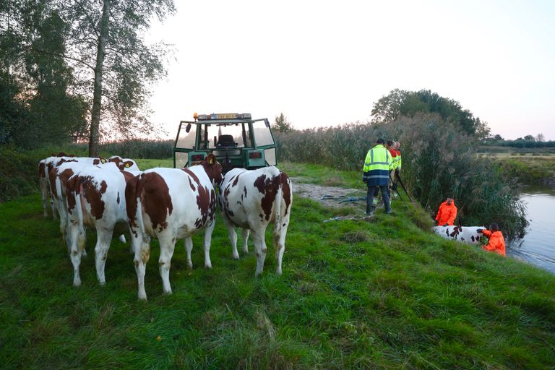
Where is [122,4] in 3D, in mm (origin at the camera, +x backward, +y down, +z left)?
(-11172, -6273, 5393)

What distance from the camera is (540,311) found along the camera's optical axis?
153 inches

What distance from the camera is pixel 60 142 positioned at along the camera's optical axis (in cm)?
1270

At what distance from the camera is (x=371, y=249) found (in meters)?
5.68

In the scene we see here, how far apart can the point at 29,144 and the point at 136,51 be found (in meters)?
5.21

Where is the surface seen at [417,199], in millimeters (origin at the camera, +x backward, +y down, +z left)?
(-11109, 487, -4837)

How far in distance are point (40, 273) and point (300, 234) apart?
4348 mm

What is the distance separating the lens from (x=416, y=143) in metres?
10.6

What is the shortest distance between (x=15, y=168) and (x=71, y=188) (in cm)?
874

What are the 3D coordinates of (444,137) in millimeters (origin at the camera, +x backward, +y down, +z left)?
(-11102, -1636, -5783)

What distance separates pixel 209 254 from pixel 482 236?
7.01m

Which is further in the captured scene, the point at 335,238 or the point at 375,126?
the point at 375,126

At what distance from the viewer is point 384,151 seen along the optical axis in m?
8.05

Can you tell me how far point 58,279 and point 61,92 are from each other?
9.02m

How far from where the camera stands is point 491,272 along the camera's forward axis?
16.6 feet

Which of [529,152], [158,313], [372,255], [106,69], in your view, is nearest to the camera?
[158,313]

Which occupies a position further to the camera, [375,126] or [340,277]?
[375,126]

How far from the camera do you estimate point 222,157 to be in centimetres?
864

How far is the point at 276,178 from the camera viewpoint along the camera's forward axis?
432cm

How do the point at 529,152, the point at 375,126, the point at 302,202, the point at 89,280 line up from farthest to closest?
the point at 529,152, the point at 375,126, the point at 302,202, the point at 89,280

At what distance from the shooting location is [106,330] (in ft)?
10.4

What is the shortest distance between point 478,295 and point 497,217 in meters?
8.39

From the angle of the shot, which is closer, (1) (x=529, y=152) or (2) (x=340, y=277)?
(2) (x=340, y=277)
